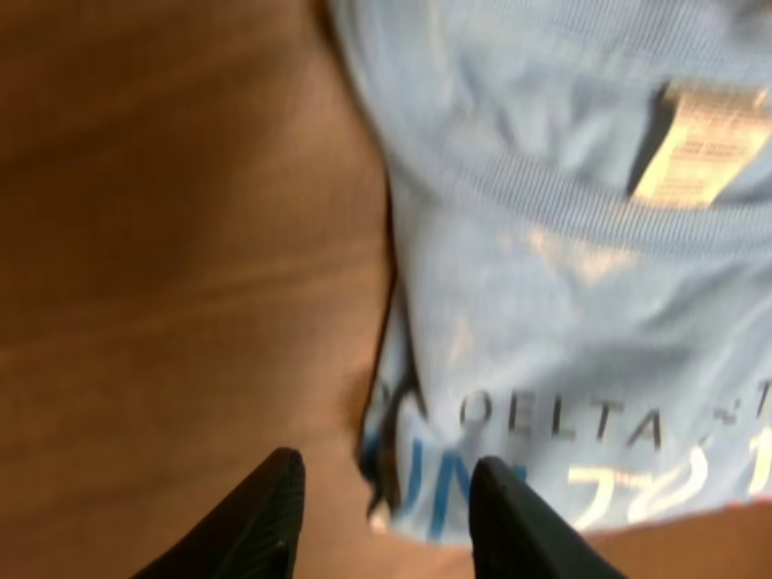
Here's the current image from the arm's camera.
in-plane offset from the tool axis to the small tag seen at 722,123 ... right by 9.1 cm and up by 5.1 cm
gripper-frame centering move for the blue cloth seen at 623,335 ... right by 8.1 cm and down by 2.1 cm
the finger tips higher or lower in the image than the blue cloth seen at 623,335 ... lower
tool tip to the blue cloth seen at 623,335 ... 11.9 cm
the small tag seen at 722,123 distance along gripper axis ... 7.6 cm
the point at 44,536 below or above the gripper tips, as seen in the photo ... below
